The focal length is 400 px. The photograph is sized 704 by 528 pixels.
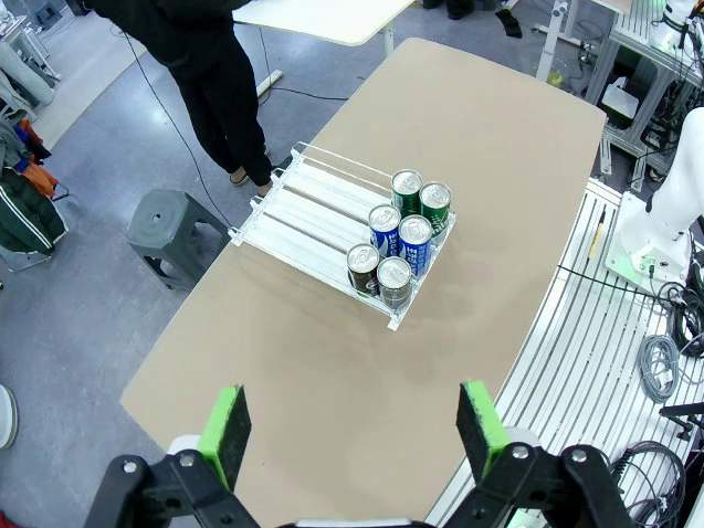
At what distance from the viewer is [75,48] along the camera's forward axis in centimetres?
321.3

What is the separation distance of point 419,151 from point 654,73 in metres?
1.772

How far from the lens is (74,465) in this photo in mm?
1437

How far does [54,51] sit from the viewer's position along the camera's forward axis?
132.15 inches

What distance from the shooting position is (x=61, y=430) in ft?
4.983

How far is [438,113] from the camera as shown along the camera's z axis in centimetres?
87.5

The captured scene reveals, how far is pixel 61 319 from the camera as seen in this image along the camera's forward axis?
179.0 centimetres

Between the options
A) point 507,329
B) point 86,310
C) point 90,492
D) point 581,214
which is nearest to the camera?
point 507,329

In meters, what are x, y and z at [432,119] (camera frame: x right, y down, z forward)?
(0.186, -0.334, 0.867)

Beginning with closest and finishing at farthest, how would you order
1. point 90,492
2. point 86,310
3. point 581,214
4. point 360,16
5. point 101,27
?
1. point 581,214
2. point 360,16
3. point 90,492
4. point 86,310
5. point 101,27

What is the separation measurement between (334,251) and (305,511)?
1.563ft

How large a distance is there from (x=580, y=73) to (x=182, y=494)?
9.230ft

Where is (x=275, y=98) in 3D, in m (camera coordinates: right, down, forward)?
(-0.464, -1.004, 2.247)

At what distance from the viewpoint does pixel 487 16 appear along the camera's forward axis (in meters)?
2.402

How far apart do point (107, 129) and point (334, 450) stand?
2822mm

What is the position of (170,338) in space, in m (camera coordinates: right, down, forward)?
(-0.361, 0.148, 0.726)

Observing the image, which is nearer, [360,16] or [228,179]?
[360,16]

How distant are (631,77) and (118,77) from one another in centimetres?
368.6

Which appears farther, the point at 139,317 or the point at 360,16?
the point at 139,317

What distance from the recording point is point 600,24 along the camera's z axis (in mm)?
2267

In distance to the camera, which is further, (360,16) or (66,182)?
(66,182)

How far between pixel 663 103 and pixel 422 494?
2178 mm

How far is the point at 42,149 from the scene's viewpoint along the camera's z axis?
5.853 ft
